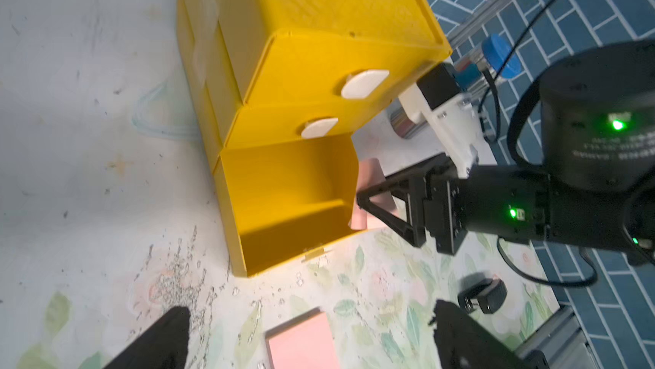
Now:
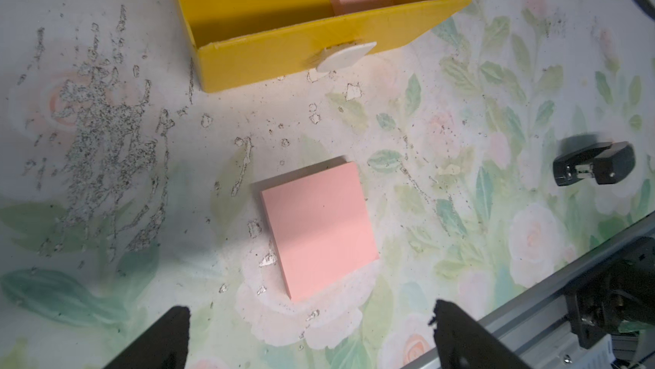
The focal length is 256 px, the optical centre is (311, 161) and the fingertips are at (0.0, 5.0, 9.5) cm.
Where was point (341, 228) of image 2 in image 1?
[318, 364]
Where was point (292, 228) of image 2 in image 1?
[286, 366]
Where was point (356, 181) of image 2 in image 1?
[326, 325]
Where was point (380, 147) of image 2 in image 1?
[341, 298]
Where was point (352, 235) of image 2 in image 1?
[326, 368]
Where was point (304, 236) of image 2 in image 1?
out of view
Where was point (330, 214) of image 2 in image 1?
[311, 353]
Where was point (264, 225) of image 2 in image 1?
[268, 365]
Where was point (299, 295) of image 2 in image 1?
out of view
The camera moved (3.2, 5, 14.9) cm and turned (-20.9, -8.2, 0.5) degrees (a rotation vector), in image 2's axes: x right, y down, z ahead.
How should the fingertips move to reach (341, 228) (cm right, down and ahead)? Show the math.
In image 1: (318, 364)
Lens distortion: small, but non-square pixels can throw off triangulation
Depth by eye ≈ 19.8 cm
Right of the camera ≈ 2.3 cm
Down from the camera ≈ 4.8 cm
From the fingertips = (right, down, depth) − fingertips = (2.3, 4.8, 19.8) − (0.0, 5.0, 9.5) = (2.3, -0.2, 10.3) cm
Between the fingers? no
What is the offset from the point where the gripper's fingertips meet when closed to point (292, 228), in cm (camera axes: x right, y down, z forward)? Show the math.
In image 1: (286, 366)
Lens distortion: small
Without the rotation = (286, 366) rotated by (20.9, 8.2, -0.5) degrees = (325, 243)
Shift in x = 325 − 292 = 33 px
Pixels from centre = 325 − 311 = 14 px
Depth = (focal length × move right − pixels from centre × move ahead) ÷ shift = (256 × 3.2 − 14 × 14.9) ÷ 33 = (819.2 − 208.6) ÷ 33 = 610.6 ÷ 33 = 18.5 cm
Right of the camera ≈ -1.3 cm
Down from the camera ≈ 4.5 cm
From the fingertips = (right, down, depth) − fingertips = (-1.3, 4.5, 18.5) − (0.0, 5.0, 9.5) = (-1.3, -0.5, 9.0) cm
Between the fingers? no
